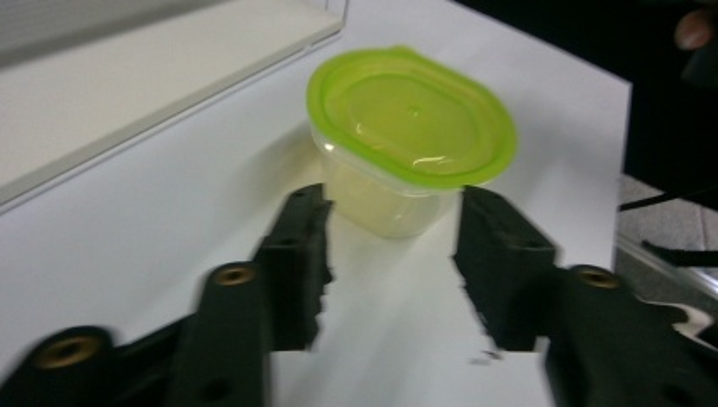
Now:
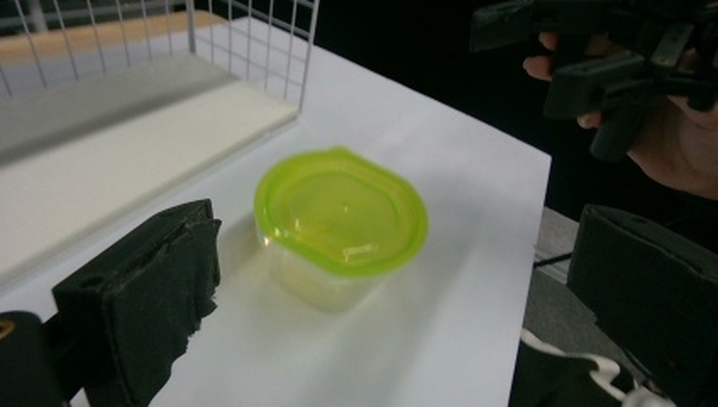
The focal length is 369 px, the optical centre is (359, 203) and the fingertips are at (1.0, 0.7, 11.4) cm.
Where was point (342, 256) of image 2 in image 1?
[413, 166]
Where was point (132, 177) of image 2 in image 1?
[161, 83]
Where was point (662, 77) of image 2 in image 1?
out of view
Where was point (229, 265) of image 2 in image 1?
[273, 185]
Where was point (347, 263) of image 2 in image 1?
[425, 172]
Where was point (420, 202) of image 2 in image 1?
[504, 112]
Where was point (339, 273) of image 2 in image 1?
[415, 183]
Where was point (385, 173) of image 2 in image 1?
[458, 78]
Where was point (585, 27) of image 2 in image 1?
out of view
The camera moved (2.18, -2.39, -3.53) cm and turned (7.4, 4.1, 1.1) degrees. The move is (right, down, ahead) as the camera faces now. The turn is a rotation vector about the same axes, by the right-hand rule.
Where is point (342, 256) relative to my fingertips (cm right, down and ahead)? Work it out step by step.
Same point in image 1: (413, 166)
Lens distortion: small
Without the rotation = (413, 166) rotated by (-7.4, -4.1, -1.1) degrees = (386, 213)
Disparity in x = 386 - 342 = 44 px
Pixels from centre = 386 - 359 = 27 px
Depth = (focal length * move right - pixels from centre * move ahead) / disparity = (369 * 2.18 - 27 * (-3.53)) / 44 = (804.42 - (-95.31)) / 44 = 899.73 / 44 = 20.4 cm
Right of the camera = (x - centre x) * depth / focal length = (342 - 359) * 20.4 / 369 = -0.9 cm
Down from the camera = (y - centre y) * depth / focal length = (256 - 203) * 20.4 / 369 = 2.9 cm
From the fingertips = (right, down, depth) - fingertips = (-0.9, 2.9, 20.4) - (1.0, 0.7, 11.4) = (-1.9, 2.2, 9.0) cm
Between the fingers? no
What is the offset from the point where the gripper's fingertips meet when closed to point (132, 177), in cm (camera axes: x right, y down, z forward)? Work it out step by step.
Same point in image 1: (161, 83)
Lens distortion: small
Without the rotation = (161, 83) rotated by (-7.4, -4.1, -1.1) degrees = (131, 134)
Disparity in y = 134 - 177 = -43 px
Pixels from centre = 134 - 203 = -69 px
Depth = (focal length * move down - pixels from centre * move ahead) / disparity = (369 * (-2.39) - (-69) * (-3.53)) / (-43) = (-881.91 - 243.57) / (-43) = -1125.48 / (-43) = 26.2 cm
Right of the camera = (x - centre x) * depth / focal length = (132 - 359) * 26.2 / 369 = -16.1 cm
Down from the camera = (y - centre y) * depth / focal length = (177 - 203) * 26.2 / 369 = -1.8 cm
From the fingertips = (right, down, depth) - fingertips = (-16.1, -1.8, 26.2) - (1.0, 0.7, 11.4) = (-17.1, -2.5, 14.8) cm
Between the fingers? no
